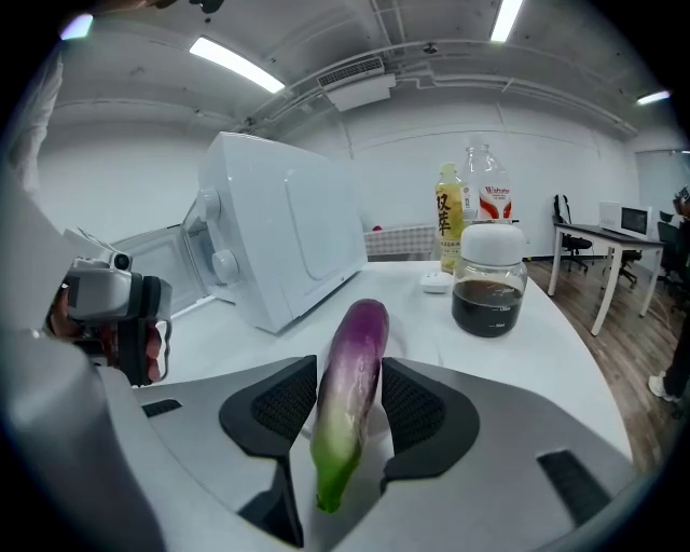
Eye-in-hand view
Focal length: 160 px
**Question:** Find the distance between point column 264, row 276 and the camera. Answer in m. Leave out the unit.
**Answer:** 0.170

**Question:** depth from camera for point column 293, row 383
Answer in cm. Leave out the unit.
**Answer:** 7.6

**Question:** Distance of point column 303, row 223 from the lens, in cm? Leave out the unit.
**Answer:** 21.9

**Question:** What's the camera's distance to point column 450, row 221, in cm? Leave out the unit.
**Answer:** 25.1

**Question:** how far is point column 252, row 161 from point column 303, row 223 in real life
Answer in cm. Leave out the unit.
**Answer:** 10.2

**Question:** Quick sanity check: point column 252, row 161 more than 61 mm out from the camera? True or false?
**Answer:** true

